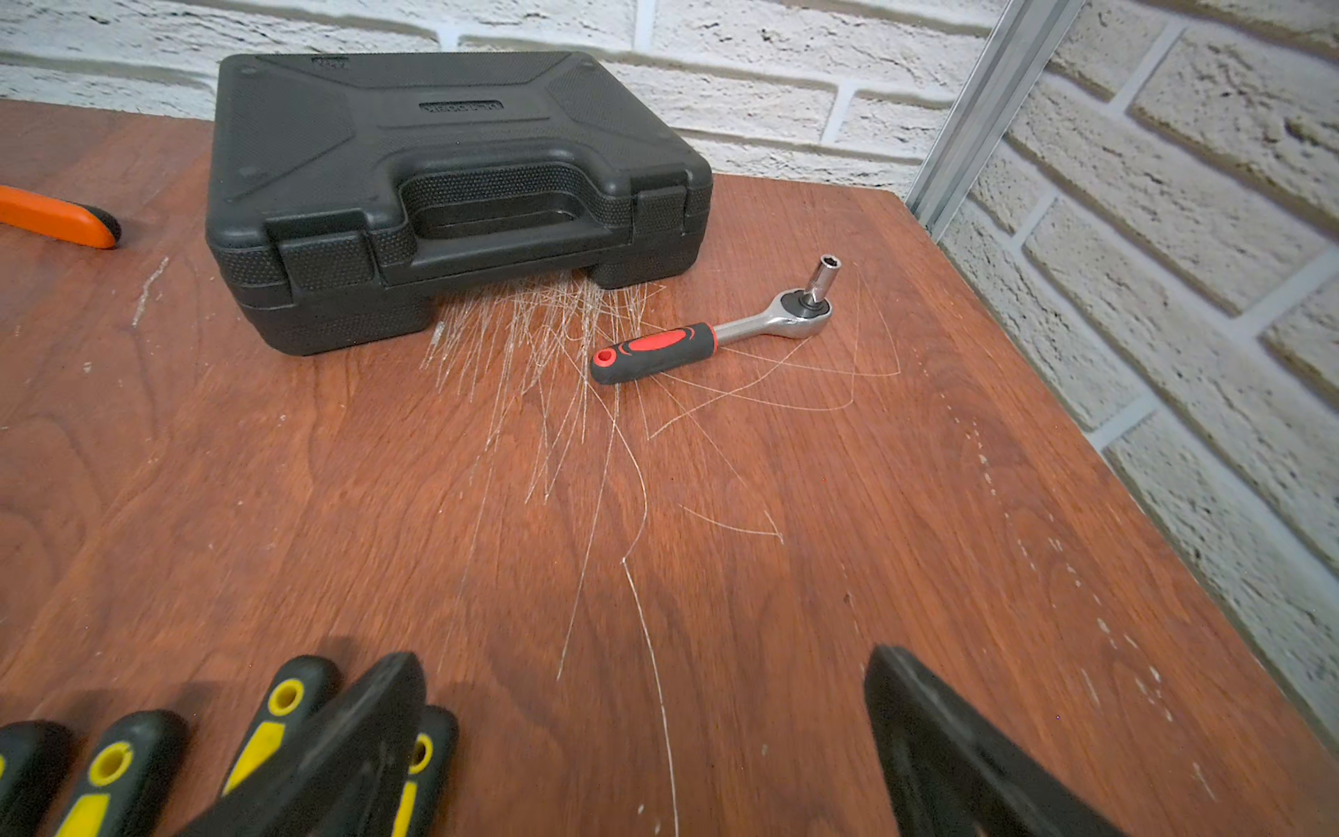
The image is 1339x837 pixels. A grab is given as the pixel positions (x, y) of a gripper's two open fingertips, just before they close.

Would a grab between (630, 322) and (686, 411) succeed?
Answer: Yes

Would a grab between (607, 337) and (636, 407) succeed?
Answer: Yes

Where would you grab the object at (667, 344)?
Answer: [[641, 407], [669, 325]]

